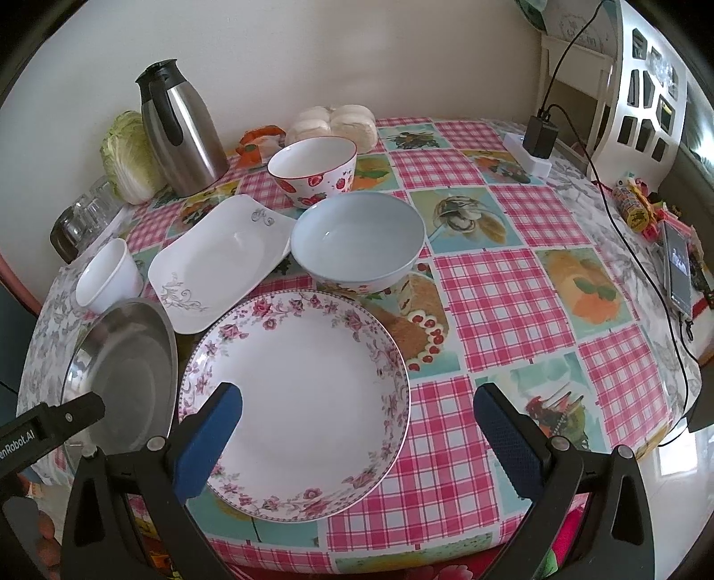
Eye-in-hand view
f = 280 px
How far is the point at (364, 453) from where the picture was taken?
1. 77 millimetres 2. 169 millimetres 3. 369 millimetres 4. 806 millimetres
2. 169 millimetres
How far is the point at (334, 385) from where the picture was taken?
1. 203 millimetres 2. 346 millimetres 3. 119 millimetres 4. 70 millimetres
1. 203 millimetres
How far is the point at (192, 192) from where the picture was taken?
1. 1515 millimetres 2. 407 millimetres 3. 786 millimetres 4. 2924 millimetres
2. 407 millimetres
How far is the point at (437, 294) from where the picture was taken?
1. 94 millimetres 2. 243 millimetres 3. 391 millimetres 4. 151 millimetres
2. 243 millimetres
How far is the point at (460, 382) from where the picture was taken?
1. 426 millimetres 2. 134 millimetres 3. 197 millimetres 4. 290 millimetres
3. 197 millimetres
How far is the point at (320, 114) from where the picture was taken?
1. 373 millimetres 2. 764 millimetres 3. 1562 millimetres 4. 183 millimetres
1. 373 millimetres
I want to know how far the point at (147, 308) is from the point at (320, 114).
1. 389 millimetres 2. 249 millimetres
1. 389 millimetres
The point at (147, 308) — depth?
1. 236 millimetres 2. 740 millimetres 3. 1312 millimetres 4. 417 millimetres
1. 236 millimetres
